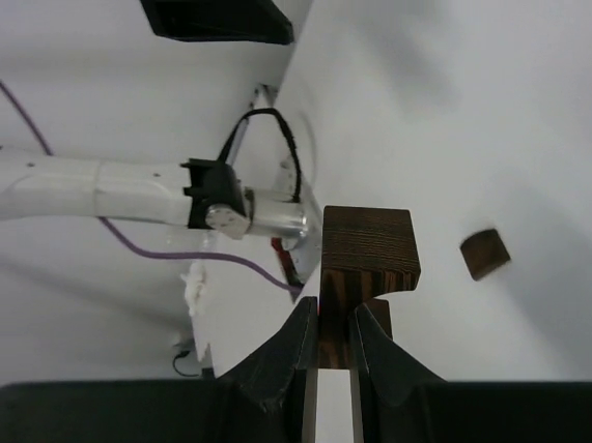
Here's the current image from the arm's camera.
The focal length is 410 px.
Pulled directly away from the camera, would the small dark brown block at column 484, row 253 lead the way ahead of the dark brown arch-shaped block at column 369, row 247?

Yes

Would it be wrong to say the small dark brown block at column 484, row 253 is in the left half of the picture?

Yes

Facing the camera, which way do I nudge the dark brown arch-shaped block at column 369, row 247 so it gets nearer the small dark brown block at column 484, row 253, my left or right?

Left

